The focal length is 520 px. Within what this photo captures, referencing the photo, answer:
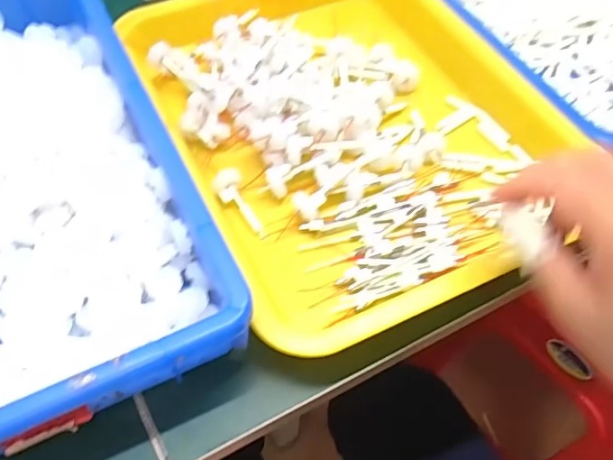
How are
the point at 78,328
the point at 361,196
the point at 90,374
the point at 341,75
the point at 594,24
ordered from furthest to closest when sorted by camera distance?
1. the point at 594,24
2. the point at 341,75
3. the point at 361,196
4. the point at 78,328
5. the point at 90,374

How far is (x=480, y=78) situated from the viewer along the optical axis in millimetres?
420

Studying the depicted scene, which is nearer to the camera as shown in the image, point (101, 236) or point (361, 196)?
point (101, 236)

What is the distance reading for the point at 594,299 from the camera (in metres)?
0.239

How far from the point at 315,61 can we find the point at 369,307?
210mm

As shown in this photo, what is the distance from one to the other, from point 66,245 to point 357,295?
0.586 feet

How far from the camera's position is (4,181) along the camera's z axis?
321 mm

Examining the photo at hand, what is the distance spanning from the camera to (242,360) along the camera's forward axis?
0.999 ft

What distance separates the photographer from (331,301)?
1.034 ft

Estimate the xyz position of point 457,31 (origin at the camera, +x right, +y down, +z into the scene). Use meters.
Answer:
(0.117, -0.153, 0.433)

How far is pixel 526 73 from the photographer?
413 mm

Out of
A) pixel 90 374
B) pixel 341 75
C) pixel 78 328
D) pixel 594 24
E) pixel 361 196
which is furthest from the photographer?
pixel 594 24

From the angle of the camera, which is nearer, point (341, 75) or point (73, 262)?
point (73, 262)

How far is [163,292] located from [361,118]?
18.6cm

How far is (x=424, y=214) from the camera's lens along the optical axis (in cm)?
35.4

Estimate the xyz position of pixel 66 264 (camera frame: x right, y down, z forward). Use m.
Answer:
(-0.143, 0.021, 0.302)

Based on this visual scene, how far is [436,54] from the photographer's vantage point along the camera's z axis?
44.0cm

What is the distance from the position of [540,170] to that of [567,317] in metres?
0.074

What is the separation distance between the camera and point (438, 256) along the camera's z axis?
1.093ft

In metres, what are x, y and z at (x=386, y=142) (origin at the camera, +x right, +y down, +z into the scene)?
(0.057, -0.061, 0.385)

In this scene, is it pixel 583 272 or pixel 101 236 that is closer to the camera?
pixel 583 272

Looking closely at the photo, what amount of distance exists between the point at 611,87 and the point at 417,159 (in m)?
0.188

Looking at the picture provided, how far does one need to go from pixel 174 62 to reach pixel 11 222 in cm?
18.0
